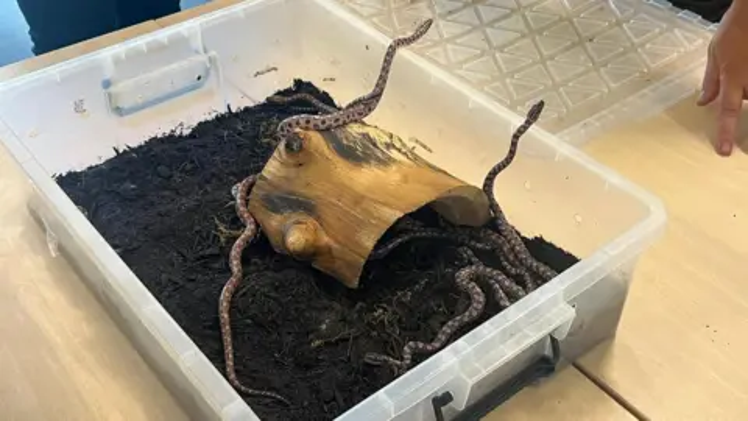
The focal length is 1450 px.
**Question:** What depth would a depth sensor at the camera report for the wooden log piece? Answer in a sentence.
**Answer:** It's about 1.27 m away.

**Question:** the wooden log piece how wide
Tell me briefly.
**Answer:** Maybe 0.14 m.

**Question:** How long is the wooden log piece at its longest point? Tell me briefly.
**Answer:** 0.20 m or so.

